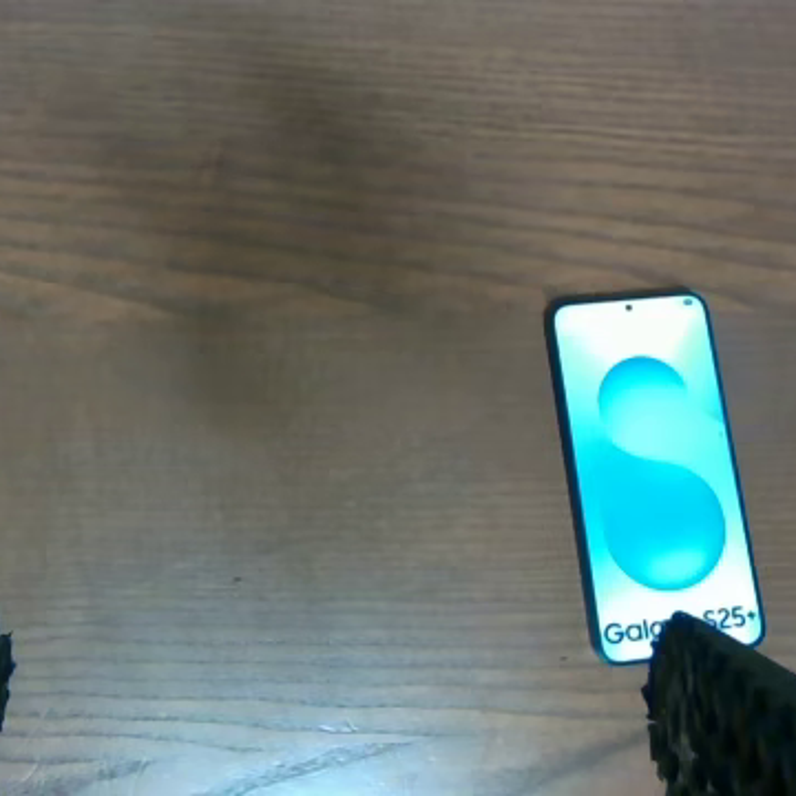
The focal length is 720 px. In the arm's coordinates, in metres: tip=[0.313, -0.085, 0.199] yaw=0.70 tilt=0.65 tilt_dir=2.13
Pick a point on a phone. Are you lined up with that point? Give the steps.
Phone: pixel (642, 410)
Spot straight below the gripper: (274, 572)
Gap right in the image: about 0.159 m
Gap up in the image: about 0.072 m
Image right, in the arm's axes = (cos(yaw), sin(yaw)) = (cos(0.70), sin(0.70)) = (0.765, 0.644)
Image up, in the arm's axes = (-sin(yaw), cos(yaw)) = (-0.644, 0.765)
Move = gap right * image right + gap up * image up = 0.159 * (0.765, 0.644) + 0.072 * (-0.644, 0.765) = (0.075, 0.157) m
New position = tip + move = (0.313, -0.085) + (0.075, 0.157) = (0.388, 0.072) m
Distance to move = sqrt(0.075^2 + 0.157^2) = 0.174 m
Lined up (within 0.02 m)? 0.174 >= 0.02, so no
